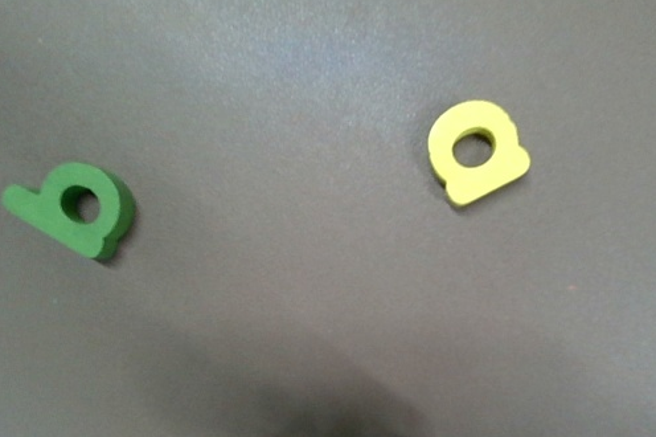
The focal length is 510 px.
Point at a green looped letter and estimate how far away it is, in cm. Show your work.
Pixel: (48, 209)
Endpoints: (50, 236), (92, 166)
Size in pixels = sqrt((92 - 50)^2 + (236 - 166)^2) = 82 px
True size ≈ 2.3 cm
Distance from the camera = focal length * true size / size in pixels = 510 * 2.3 / 82 = 14.3 cm
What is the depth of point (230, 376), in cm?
15.5
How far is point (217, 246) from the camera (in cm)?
15.2
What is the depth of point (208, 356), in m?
0.15
